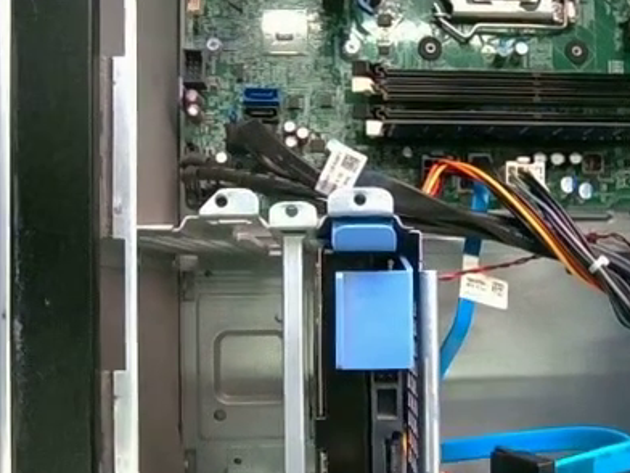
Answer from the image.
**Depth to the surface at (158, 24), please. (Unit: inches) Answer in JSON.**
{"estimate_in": 11.0}

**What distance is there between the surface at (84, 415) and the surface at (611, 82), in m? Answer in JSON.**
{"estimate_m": 0.279}

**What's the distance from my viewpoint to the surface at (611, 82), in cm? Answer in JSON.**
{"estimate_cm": 30.6}

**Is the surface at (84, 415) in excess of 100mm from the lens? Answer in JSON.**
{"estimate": true}

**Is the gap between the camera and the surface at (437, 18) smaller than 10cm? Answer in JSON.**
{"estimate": false}

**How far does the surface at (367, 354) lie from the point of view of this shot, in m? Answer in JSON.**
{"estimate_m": 0.166}

